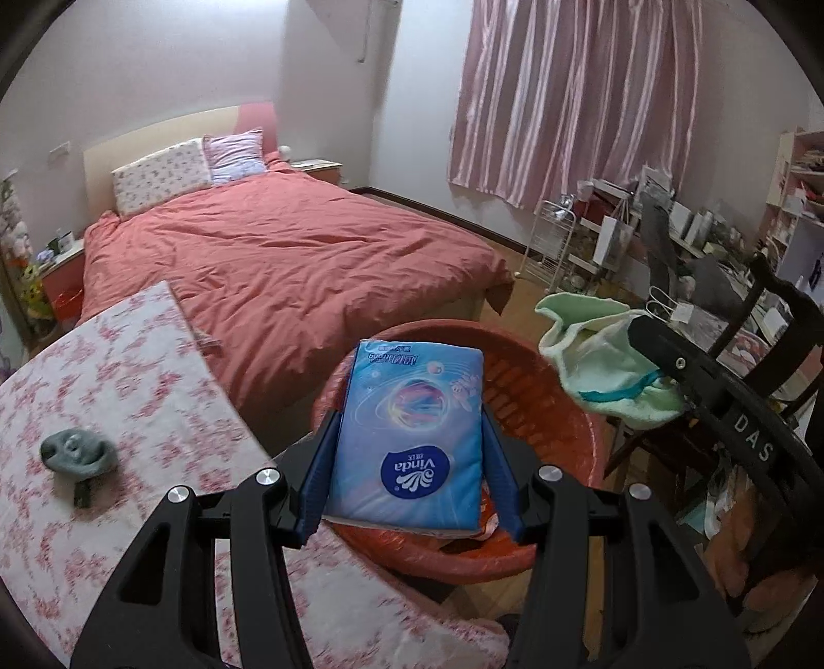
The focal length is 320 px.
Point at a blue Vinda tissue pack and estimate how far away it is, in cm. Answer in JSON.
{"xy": [407, 461], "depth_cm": 9.6}
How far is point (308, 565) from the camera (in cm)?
15.7
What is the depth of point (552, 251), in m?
2.140
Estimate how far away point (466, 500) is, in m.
0.089
